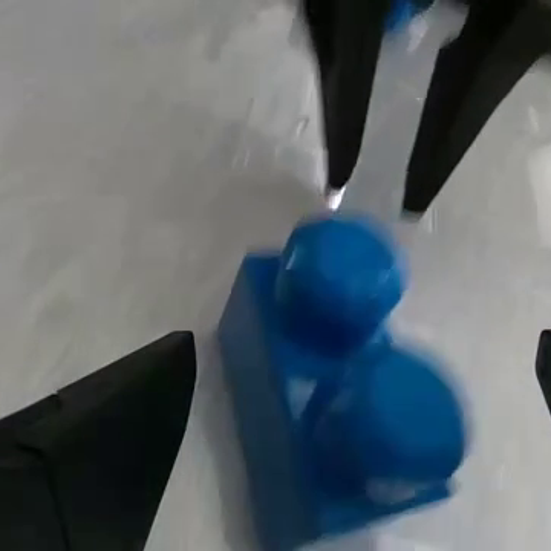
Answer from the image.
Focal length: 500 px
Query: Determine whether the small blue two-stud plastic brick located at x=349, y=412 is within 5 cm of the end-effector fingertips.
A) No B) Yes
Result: B
